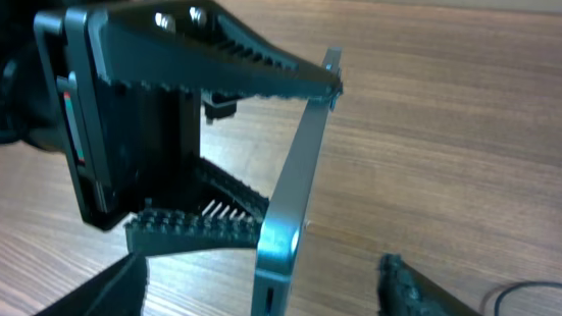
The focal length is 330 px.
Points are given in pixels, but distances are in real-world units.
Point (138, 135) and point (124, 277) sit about 8 centimetres from each other.
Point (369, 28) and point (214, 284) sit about 44 centimetres from each other.
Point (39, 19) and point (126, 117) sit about 4 centimetres from each other.
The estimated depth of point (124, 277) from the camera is 8 centimetres.
